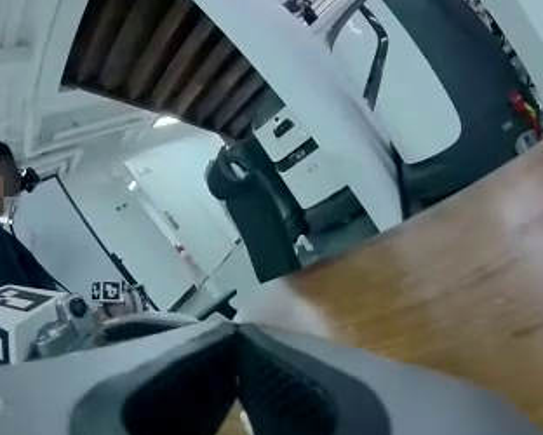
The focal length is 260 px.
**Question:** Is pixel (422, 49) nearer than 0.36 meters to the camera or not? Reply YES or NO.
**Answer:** NO

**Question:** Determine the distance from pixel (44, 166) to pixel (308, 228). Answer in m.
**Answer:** Approx. 2.65 meters

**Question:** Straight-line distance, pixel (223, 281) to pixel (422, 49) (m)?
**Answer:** Approx. 3.08 meters

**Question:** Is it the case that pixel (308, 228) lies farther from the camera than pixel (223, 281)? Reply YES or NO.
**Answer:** NO

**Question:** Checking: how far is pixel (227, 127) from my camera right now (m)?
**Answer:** Approx. 2.78 meters

